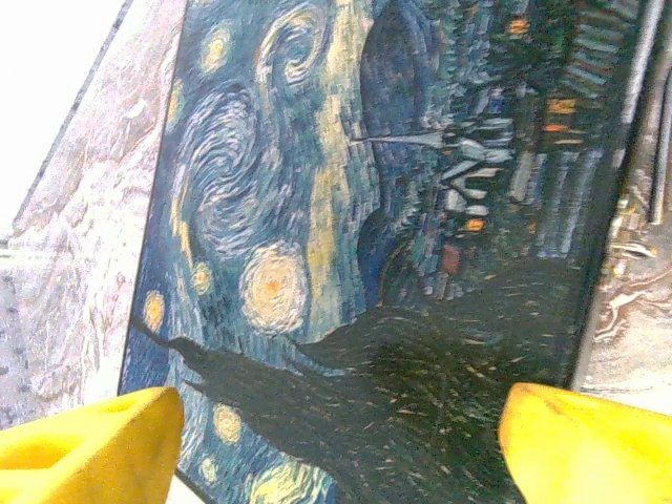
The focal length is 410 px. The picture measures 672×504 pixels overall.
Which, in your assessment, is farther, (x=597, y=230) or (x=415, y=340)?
(x=415, y=340)

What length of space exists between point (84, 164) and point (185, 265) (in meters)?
0.34

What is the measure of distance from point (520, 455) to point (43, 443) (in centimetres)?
9.5

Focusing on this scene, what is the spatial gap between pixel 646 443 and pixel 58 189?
54.4cm

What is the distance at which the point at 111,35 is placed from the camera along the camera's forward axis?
0.41 metres

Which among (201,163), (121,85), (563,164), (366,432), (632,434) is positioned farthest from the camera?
(121,85)

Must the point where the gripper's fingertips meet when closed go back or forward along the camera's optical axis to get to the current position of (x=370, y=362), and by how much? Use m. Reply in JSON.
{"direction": "forward", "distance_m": 0.020}

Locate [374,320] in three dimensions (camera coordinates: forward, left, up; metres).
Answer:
(0.114, -0.011, -0.019)

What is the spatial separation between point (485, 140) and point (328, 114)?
0.05 m

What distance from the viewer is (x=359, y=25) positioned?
0.415ft

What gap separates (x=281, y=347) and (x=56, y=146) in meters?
0.48

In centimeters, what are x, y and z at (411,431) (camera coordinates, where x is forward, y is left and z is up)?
(10.5, -2.0, -4.6)

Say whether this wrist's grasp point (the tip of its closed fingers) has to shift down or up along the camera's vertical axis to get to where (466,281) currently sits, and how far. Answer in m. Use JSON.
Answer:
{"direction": "up", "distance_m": 0.027}

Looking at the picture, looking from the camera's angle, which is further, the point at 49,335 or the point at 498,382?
the point at 49,335

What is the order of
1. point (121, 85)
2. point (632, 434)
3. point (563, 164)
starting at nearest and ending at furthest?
point (632, 434)
point (563, 164)
point (121, 85)

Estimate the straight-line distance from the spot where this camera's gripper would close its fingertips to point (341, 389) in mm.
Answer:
26

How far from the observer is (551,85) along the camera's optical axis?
0.302 ft

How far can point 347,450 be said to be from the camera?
11.5cm

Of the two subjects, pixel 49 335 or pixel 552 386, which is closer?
pixel 552 386

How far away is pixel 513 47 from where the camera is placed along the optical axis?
0.10 m

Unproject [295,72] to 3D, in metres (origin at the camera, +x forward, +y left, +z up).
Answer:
(0.142, 0.013, 0.062)

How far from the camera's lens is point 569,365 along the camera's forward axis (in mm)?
85

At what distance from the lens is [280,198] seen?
140 mm

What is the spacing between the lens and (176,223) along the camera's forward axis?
0.572ft

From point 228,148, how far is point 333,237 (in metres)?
0.06

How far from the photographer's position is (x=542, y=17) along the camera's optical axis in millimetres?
94

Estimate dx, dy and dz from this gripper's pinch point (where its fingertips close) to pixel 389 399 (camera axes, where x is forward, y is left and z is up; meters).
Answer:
(0.016, -0.013, -0.005)
